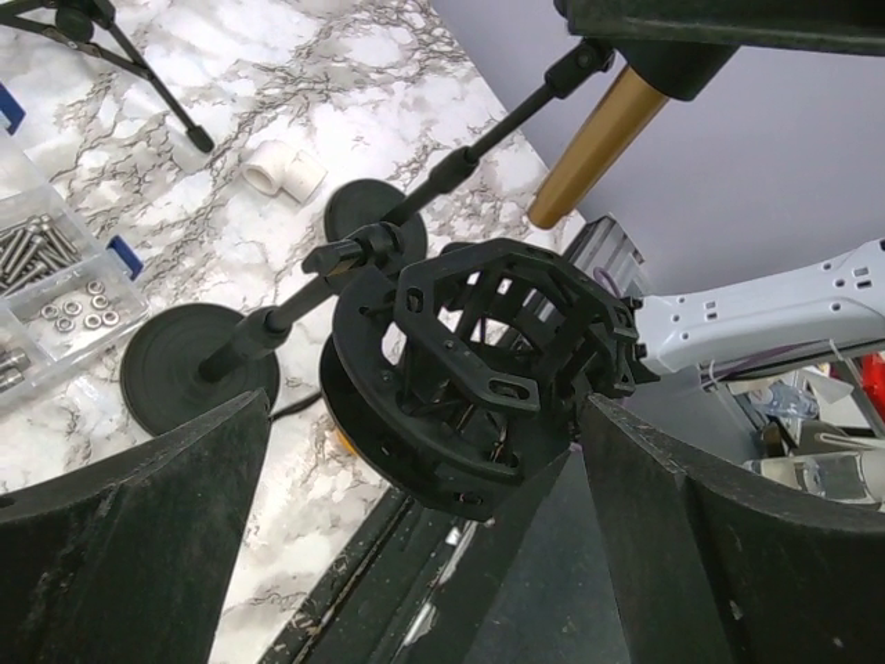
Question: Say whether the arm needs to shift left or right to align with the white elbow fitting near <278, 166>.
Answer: left

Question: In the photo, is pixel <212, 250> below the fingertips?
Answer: no

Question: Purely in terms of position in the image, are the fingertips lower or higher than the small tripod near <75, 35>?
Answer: lower

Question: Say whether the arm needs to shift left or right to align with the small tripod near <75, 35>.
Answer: left

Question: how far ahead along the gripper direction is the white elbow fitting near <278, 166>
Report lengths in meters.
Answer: 0.319

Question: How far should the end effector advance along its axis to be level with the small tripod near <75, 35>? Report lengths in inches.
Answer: 12.3

